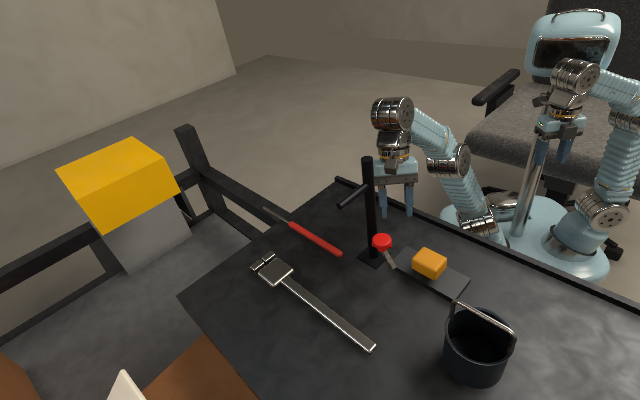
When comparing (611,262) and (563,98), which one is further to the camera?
(611,262)

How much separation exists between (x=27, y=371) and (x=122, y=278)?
16.47 inches

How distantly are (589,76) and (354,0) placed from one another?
5909mm

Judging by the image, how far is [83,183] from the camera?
968 millimetres

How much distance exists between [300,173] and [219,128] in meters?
1.485

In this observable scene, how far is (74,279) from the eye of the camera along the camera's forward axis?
7.345 ft

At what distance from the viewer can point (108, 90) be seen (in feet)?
13.980

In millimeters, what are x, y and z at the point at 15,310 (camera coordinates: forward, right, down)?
(2099, -1872, 679)

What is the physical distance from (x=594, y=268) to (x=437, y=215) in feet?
3.499

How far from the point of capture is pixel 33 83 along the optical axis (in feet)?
12.289

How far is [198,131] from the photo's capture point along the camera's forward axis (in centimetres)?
383.7

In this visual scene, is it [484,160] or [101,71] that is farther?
[101,71]

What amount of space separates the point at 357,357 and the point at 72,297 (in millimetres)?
1373

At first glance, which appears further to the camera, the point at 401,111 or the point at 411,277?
the point at 411,277

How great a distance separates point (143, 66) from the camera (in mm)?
4439

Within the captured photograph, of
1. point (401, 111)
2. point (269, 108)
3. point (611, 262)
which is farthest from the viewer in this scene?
point (269, 108)

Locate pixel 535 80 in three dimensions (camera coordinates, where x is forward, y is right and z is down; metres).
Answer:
(2.049, 1.294, -0.718)

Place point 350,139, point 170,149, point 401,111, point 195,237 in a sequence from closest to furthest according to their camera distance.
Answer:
point 401,111 → point 195,237 → point 350,139 → point 170,149

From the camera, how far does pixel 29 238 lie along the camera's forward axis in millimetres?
2680

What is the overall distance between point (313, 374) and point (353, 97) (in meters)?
3.671

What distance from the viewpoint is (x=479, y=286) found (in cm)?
72.6

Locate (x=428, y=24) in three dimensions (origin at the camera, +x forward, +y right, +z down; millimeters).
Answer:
(5109, 1624, -2627)

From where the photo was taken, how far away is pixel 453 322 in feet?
1.990
